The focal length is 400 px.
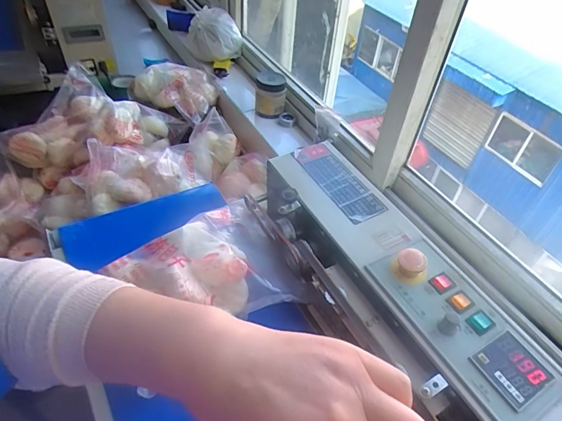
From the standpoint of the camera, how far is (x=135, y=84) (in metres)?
1.263

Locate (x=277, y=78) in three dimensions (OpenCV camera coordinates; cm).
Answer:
(-0.7, -36.5, 109.6)

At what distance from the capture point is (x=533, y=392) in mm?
422

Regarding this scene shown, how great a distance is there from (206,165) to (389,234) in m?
0.575

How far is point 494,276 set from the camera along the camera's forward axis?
2.550 ft

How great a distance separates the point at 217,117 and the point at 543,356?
895mm

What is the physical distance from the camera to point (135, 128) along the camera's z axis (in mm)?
1073

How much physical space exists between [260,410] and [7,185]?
1.034 metres

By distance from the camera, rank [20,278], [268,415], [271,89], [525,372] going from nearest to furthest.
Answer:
1. [268,415]
2. [20,278]
3. [525,372]
4. [271,89]

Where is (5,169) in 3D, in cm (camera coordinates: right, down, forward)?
(-66.5, -9.9, 101.2)

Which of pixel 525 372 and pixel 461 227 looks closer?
pixel 525 372

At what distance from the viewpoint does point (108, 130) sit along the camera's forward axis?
101.9 cm

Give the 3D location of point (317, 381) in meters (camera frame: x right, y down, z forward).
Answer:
(0.019, 0.089, 0.204)

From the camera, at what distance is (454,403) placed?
436 millimetres

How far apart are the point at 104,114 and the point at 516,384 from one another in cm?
102.5

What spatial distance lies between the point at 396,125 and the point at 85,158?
79.5 cm

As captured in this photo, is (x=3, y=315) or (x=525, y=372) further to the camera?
(x=525, y=372)

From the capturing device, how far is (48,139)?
3.364 ft

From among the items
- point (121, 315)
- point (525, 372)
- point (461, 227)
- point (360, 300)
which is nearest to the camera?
point (121, 315)

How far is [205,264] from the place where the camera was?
1.742ft

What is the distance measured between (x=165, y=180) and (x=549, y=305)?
2.688 ft

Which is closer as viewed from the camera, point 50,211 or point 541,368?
point 541,368

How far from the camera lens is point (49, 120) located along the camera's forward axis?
103.4 centimetres
